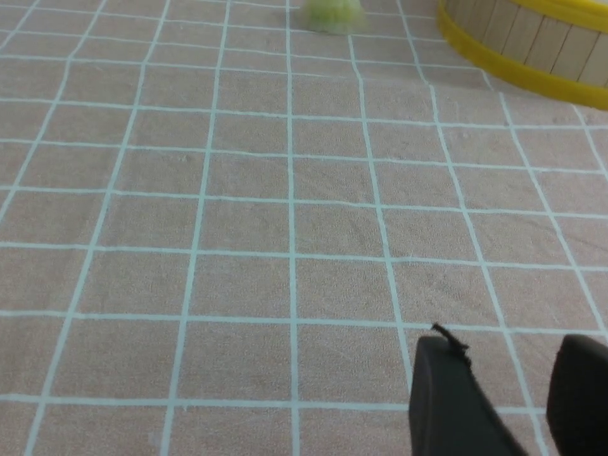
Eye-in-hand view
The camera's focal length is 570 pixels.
Q: Estimate the real-world distance between the spot at pixel [35, 70] and the spot at pixel [535, 278]. I need it in centimetres. No need to be exact. Just the number.
A: 32
Q: How far back is the spot at pixel [413, 126] relative to the spot at pixel [228, 341], as seen by the camera, in centimetres? No need to be exact. Just the number.
A: 13
Q: Is the spot at pixel [35, 70] farther from the camera than the spot at pixel [361, 218]?
A: yes
Q: distance camera the spot at pixel [479, 261]
I need it in centimetres. No need to be exact. Just the number.
A: 28
